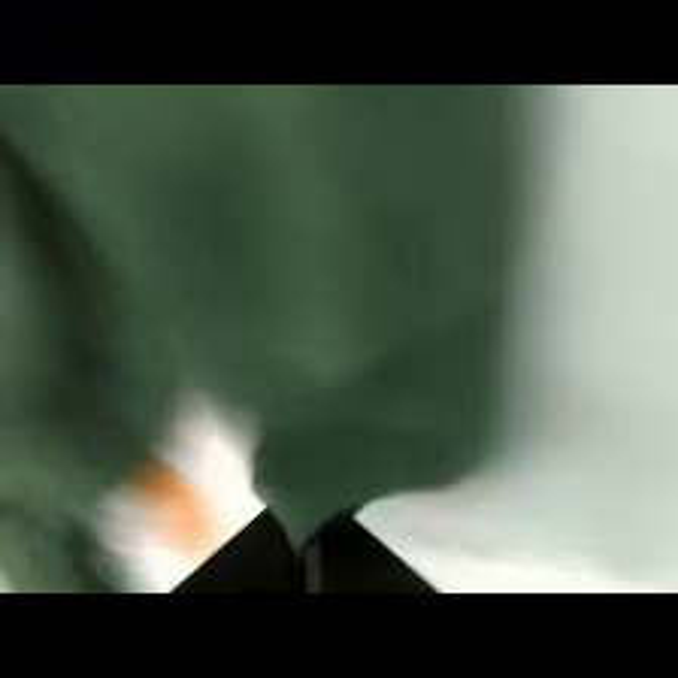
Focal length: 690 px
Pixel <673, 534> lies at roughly 5 in from the camera.
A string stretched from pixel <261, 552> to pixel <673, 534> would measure 3 in.
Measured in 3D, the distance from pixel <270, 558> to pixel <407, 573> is 1 in.
